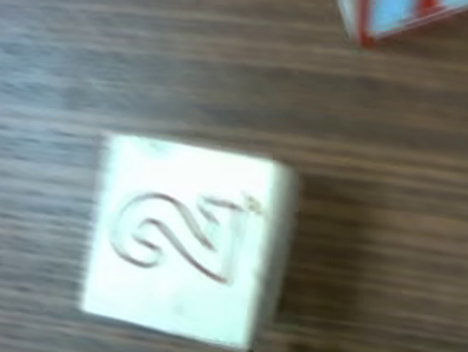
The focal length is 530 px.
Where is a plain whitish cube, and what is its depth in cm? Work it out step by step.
Position in the image: (196, 202)
Edge pixels: (173, 332), (204, 149)
Size in pixels = sqrt((204 - 173)^2 + (332 - 149)^2) = 186 px
Actual size ≈ 2.9 cm
Depth = focal length * actual size / size in pixels = 530 * 2.9 / 186 = 8.3 cm
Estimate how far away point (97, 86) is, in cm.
11.7
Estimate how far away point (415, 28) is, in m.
0.11
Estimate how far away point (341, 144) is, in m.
0.11
